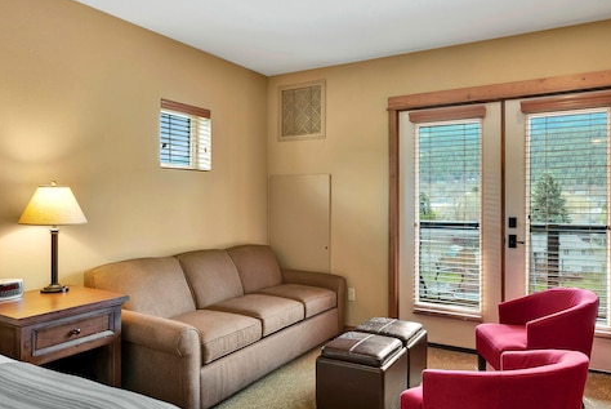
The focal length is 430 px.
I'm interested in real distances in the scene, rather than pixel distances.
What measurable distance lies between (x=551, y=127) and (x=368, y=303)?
7.48 feet

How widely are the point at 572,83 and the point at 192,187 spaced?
3.28 m

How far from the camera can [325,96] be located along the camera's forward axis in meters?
4.43

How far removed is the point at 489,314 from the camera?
359 cm

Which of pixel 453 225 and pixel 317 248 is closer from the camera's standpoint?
pixel 453 225

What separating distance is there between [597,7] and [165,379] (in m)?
3.83

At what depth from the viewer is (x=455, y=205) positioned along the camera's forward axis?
3733mm

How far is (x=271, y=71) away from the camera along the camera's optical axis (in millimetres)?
4620

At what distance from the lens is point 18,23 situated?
2.76m

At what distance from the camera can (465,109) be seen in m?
3.65

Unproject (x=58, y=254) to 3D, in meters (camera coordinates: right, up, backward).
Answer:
(-1.65, -0.34, -2.97)

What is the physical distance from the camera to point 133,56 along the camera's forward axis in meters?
3.43

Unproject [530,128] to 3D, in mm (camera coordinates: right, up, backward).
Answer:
(1837, 619, -3388)

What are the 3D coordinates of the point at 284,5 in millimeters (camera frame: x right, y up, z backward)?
(-145, 1400, -3017)

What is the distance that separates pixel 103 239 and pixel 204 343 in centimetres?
117

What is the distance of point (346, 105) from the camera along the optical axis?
4312 mm

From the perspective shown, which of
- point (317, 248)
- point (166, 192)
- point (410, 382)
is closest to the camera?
point (410, 382)

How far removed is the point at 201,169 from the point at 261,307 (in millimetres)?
1456

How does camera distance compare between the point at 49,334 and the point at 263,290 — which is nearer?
the point at 49,334

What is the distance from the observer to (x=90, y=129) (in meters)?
3.18

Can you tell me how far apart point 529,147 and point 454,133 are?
24.7 inches

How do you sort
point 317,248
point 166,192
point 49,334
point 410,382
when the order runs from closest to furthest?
point 49,334 < point 410,382 < point 166,192 < point 317,248

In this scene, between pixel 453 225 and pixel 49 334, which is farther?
pixel 453 225
